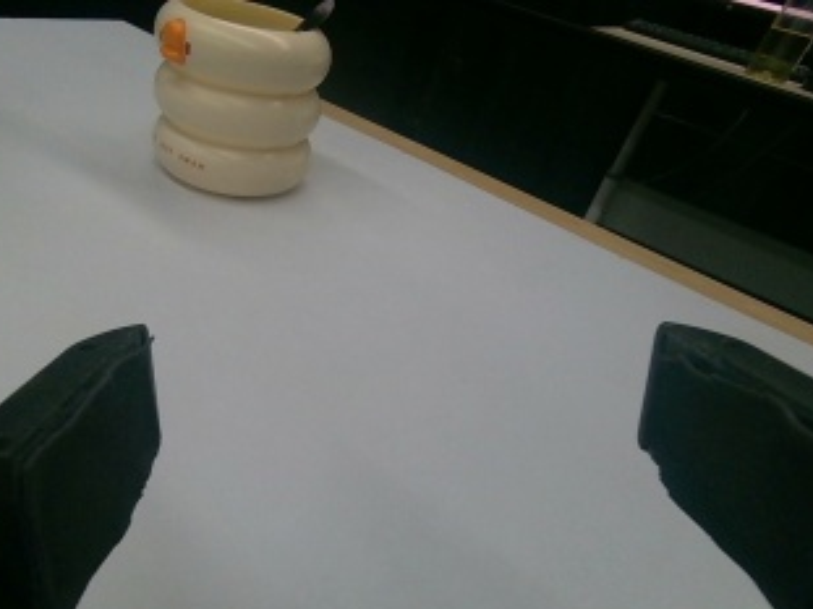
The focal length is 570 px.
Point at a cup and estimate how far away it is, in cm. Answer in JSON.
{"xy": [239, 100], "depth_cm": 31.9}
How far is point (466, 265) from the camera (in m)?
0.356
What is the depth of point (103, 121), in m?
0.409
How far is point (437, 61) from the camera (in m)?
1.518
